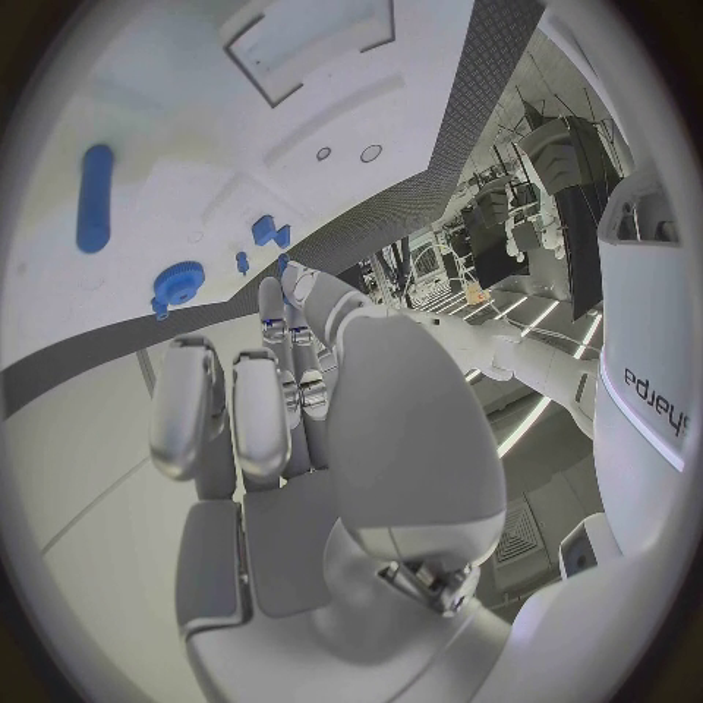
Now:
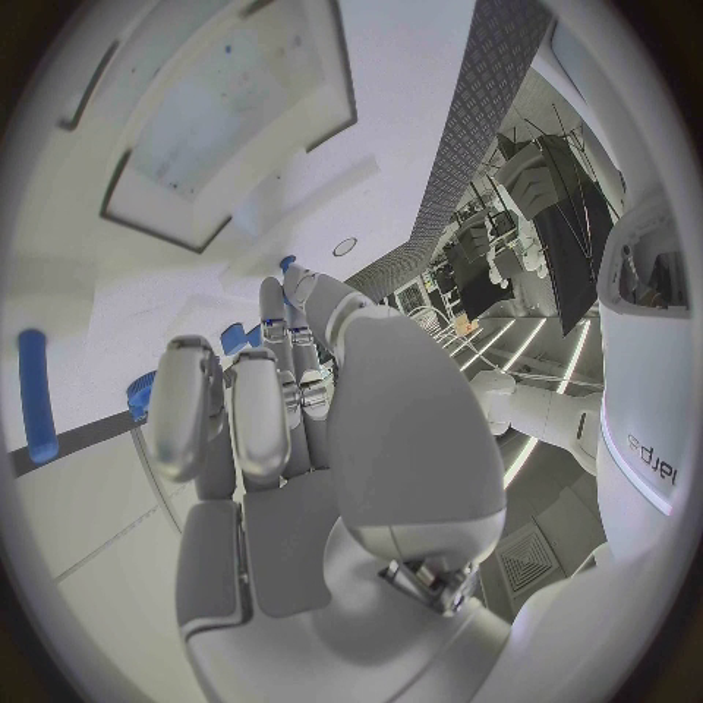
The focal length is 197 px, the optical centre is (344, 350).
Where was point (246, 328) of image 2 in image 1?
[277, 224]
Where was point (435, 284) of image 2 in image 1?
[450, 247]
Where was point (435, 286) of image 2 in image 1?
[450, 249]
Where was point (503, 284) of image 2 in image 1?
[518, 258]
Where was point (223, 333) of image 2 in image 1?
[255, 223]
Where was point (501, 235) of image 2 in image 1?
[521, 205]
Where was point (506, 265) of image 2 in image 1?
[523, 239]
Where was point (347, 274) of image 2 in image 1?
[369, 192]
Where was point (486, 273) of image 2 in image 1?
[503, 243]
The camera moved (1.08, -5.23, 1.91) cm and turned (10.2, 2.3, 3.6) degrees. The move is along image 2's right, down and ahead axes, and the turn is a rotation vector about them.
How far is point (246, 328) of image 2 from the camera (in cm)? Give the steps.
Match in image 1: (277, 224)
Lens distortion: too large to triangulate
Depth ~ 19.3 cm
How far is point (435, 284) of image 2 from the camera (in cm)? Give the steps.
Match in image 1: (450, 247)
Lens distortion: too large to triangulate
Depth ~ 291.9 cm
